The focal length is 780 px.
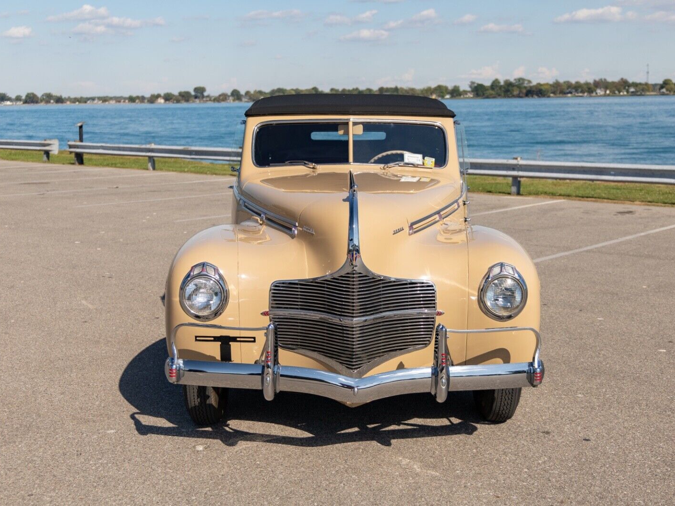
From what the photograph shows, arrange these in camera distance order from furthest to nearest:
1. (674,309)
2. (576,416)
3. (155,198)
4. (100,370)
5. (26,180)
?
1. (26,180)
2. (155,198)
3. (674,309)
4. (100,370)
5. (576,416)

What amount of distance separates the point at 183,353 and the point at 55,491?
90 centimetres

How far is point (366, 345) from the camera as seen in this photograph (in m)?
3.96

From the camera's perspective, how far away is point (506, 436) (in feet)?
13.9

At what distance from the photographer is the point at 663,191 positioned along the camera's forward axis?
15.9 m

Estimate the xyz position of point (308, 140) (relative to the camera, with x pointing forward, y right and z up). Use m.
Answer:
(5.68, -0.21, 0.82)

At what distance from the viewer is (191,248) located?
4.29 metres

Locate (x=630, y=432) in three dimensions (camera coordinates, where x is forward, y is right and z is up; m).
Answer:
(4.24, 1.60, -0.98)

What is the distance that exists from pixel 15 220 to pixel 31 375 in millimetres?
7719

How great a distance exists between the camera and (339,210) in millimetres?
4250

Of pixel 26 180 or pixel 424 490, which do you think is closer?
pixel 424 490

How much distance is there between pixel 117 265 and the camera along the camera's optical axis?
8.78 meters

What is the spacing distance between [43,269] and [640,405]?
6.42m

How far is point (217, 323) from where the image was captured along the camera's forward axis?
4074 mm

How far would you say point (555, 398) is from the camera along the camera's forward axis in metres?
4.79

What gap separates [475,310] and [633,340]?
2.45m

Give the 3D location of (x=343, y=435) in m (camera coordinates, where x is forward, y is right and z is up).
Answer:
(4.29, 0.03, -1.01)

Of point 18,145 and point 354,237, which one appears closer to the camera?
point 354,237

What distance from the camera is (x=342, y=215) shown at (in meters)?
4.20

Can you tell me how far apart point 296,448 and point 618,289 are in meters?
4.57

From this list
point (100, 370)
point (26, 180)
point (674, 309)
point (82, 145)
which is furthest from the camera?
point (82, 145)

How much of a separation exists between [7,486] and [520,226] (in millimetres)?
8917

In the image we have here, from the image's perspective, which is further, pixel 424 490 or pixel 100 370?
pixel 100 370
